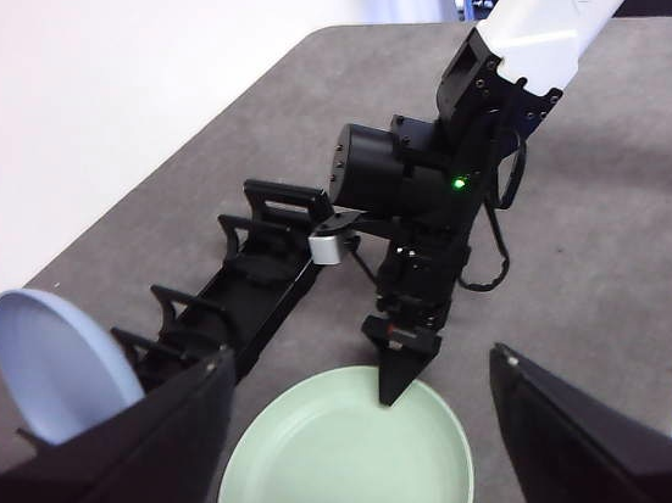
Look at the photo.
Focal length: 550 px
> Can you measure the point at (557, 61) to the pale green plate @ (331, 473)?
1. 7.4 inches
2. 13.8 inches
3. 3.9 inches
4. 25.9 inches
2
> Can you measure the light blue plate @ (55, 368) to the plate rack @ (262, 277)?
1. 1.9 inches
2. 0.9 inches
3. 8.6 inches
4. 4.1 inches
3
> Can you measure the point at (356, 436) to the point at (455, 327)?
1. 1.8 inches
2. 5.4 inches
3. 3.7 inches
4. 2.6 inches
2
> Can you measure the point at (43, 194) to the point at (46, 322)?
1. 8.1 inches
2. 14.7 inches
2
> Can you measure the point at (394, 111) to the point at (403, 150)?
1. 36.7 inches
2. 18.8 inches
2
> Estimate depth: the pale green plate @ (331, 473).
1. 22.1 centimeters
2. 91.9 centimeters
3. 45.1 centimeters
3
